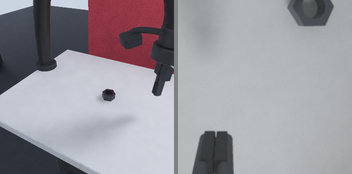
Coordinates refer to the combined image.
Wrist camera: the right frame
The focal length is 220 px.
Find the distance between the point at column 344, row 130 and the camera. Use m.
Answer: 0.268
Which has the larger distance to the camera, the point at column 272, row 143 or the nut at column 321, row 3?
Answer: point at column 272, row 143
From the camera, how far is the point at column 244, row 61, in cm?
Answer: 22.2
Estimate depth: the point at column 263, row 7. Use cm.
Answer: 20.8
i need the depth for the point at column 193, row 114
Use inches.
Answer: 9.1
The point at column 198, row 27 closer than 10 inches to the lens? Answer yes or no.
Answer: yes
